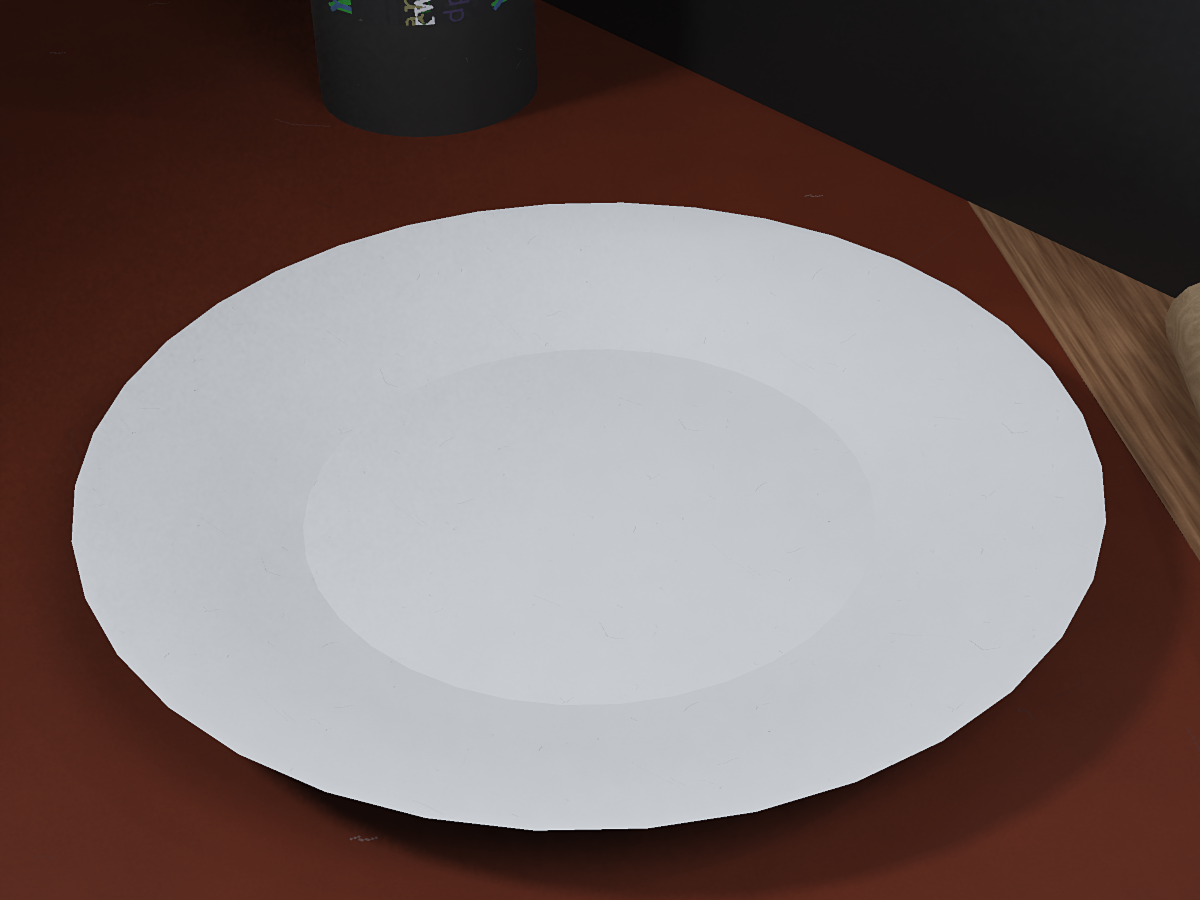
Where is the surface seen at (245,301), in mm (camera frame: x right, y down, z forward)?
(-96, -40, 517)

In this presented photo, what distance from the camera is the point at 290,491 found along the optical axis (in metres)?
0.473

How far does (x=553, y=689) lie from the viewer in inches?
16.40

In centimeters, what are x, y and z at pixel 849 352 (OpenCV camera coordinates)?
(6.7, -2.6, 51.0)

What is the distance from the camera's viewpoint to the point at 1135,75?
528 millimetres

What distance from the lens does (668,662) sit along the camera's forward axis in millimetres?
423

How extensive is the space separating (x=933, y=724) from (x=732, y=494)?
105mm

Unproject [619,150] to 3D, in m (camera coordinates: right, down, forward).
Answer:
(0.006, -0.099, 0.628)

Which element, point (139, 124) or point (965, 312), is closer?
point (965, 312)

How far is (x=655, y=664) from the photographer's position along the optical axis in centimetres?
42.2

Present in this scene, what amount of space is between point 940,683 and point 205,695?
6.02 inches

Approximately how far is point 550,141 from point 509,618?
0.244m

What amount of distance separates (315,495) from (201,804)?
0.100m

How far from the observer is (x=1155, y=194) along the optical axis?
0.539m

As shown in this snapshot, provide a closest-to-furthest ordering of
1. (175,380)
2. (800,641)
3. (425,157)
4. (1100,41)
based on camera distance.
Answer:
(800,641) < (175,380) < (1100,41) < (425,157)

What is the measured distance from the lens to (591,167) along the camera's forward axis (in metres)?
0.619

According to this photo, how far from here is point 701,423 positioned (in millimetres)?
496

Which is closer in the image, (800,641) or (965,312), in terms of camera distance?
(800,641)

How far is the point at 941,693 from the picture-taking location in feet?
1.290

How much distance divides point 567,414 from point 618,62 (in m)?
0.224

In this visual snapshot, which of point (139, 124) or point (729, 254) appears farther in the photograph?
point (139, 124)

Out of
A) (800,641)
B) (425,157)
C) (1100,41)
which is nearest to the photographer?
(800,641)

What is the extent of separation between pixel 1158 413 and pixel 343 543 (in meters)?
0.216
